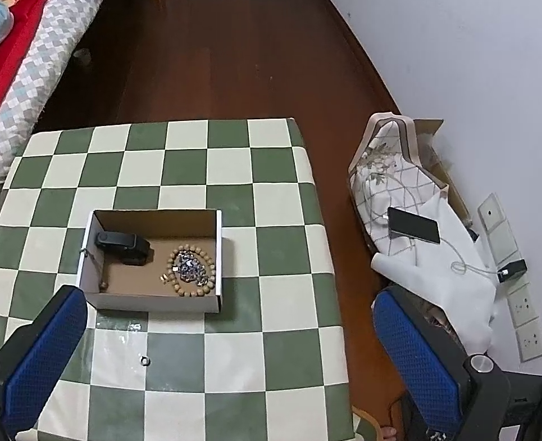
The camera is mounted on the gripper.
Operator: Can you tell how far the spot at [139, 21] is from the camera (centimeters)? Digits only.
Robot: 166.5
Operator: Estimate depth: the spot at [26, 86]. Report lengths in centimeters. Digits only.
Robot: 65.3
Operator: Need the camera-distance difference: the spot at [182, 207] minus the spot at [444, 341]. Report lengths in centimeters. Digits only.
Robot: 44.7
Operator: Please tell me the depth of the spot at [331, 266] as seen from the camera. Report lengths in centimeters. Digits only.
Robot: 50.9
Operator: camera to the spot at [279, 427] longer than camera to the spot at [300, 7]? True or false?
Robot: false
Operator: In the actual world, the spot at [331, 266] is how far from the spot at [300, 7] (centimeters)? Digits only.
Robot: 194.9
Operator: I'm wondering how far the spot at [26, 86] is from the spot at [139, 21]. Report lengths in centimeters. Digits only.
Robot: 131.8
